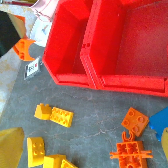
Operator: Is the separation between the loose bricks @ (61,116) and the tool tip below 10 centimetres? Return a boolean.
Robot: false
